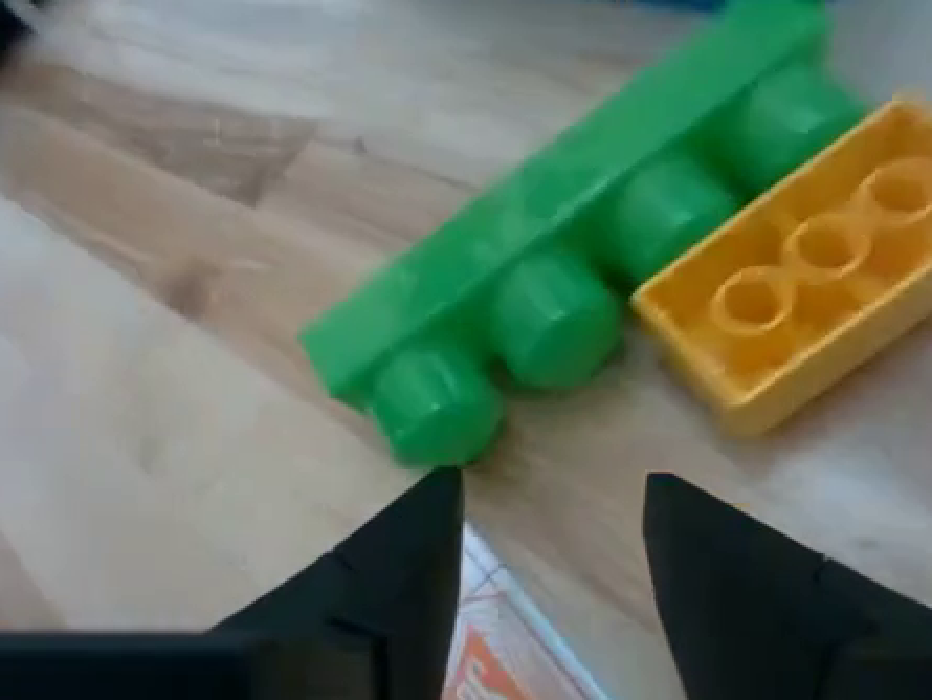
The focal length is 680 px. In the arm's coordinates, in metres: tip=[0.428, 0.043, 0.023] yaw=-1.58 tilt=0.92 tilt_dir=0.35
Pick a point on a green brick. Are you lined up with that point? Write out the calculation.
Green brick: pixel (501, 292)
Spot straight below the gripper: (614, 543)
Offset right in the image ~ -0.013 m
Offset up in the image ~ 0.049 m
Image right, in the arm's axes = (cos(yaw), sin(yaw)) = (cos(-1.58), sin(-1.58)) = (-0.009, -1.000)
Image up, in the arm's axes = (-sin(yaw), cos(yaw)) = (1.000, -0.009)
Move = offset right * image right + offset up * image up = -0.013 * (-0.009, -1.000) + 0.049 * (1.000, -0.009) = (0.049, 0.013) m
Goal = tip + move = (0.428, 0.043) + (0.049, 0.013) = (0.477, 0.056) m
Length of the move = sqrt(0.049**2 + 0.013**2) = 0.051 m
Lined up (within 0.02 m)? 0.051 >= 0.02, so no
